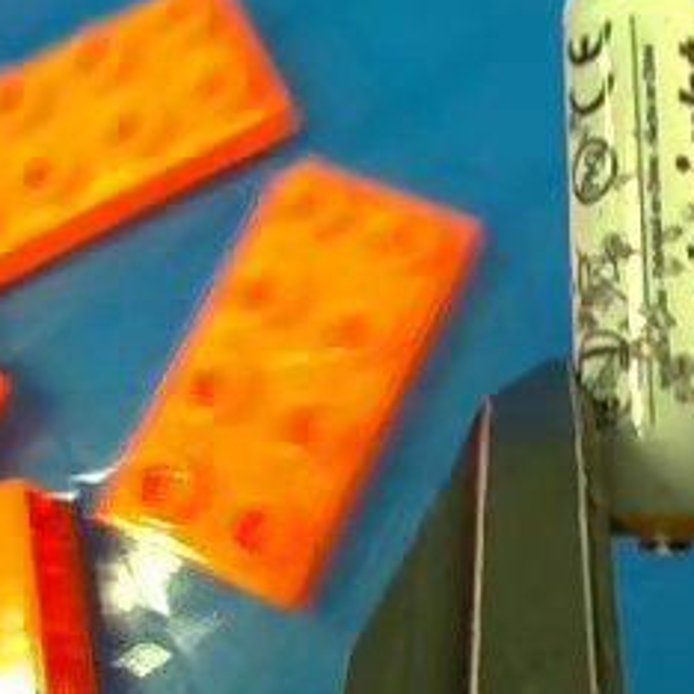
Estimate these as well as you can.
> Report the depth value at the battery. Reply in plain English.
It's roughly 4.1 in from the lens.
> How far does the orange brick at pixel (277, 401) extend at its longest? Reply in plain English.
2.4 in or so.
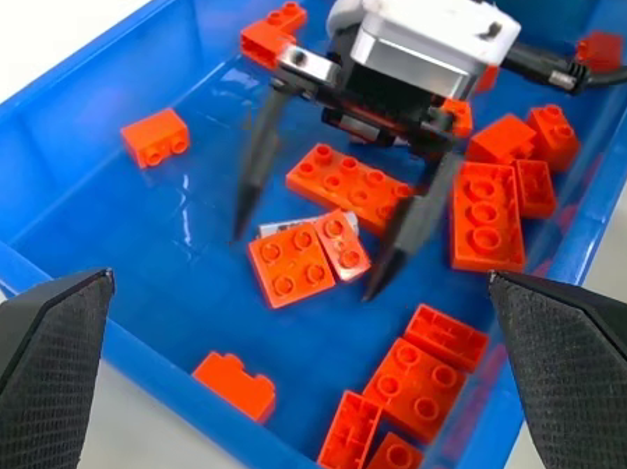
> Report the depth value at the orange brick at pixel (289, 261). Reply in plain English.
It's roughly 9.0 in from the lens.
